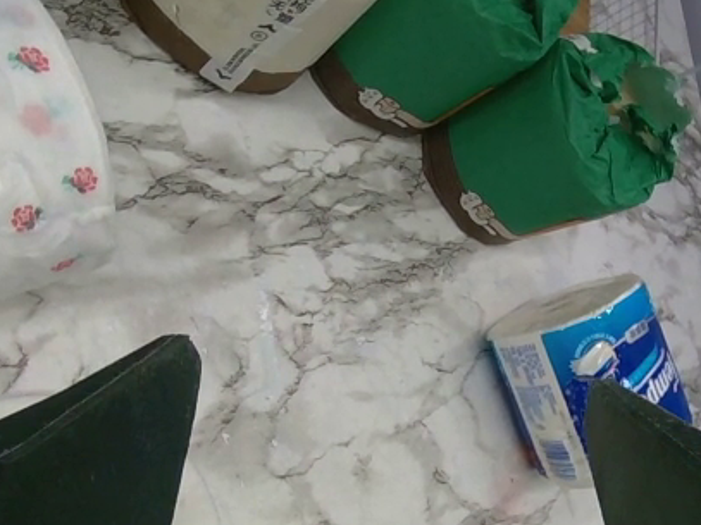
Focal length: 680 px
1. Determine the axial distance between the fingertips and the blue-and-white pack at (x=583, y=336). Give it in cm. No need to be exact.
About 17 cm along the axis.
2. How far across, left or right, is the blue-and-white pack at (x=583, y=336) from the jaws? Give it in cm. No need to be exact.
11 cm to the right.
